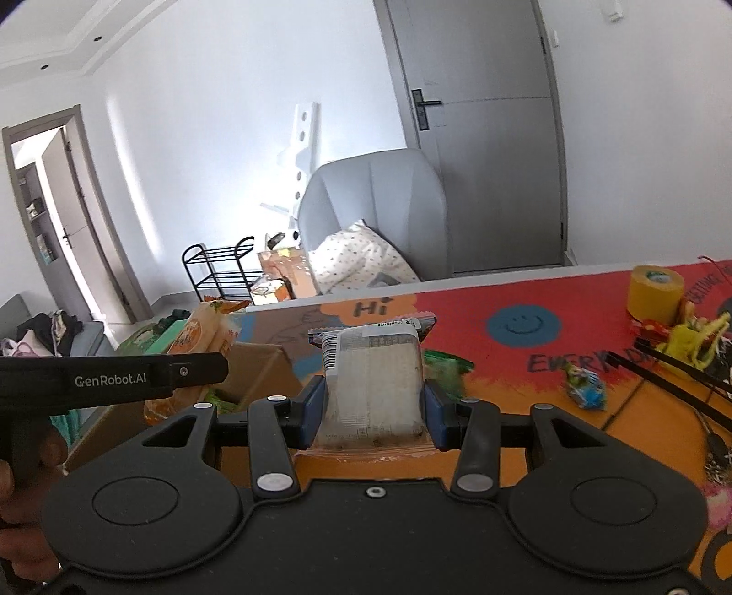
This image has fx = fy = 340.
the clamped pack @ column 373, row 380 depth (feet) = 0.4
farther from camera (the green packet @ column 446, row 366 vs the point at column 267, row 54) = point at column 267, row 54
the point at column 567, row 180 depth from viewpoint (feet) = 5.3
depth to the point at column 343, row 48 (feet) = 4.9
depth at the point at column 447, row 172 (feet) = 5.8
